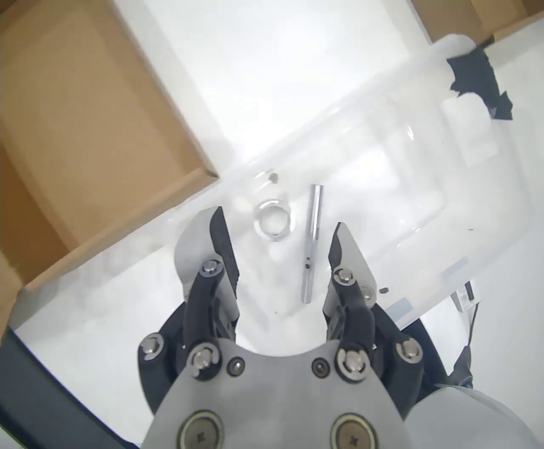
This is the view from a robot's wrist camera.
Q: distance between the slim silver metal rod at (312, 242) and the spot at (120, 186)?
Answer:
23.6 centimeters
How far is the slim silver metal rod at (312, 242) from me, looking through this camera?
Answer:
25.6 centimeters
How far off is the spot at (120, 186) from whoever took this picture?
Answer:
22.5 centimeters
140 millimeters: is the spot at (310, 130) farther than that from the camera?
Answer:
yes
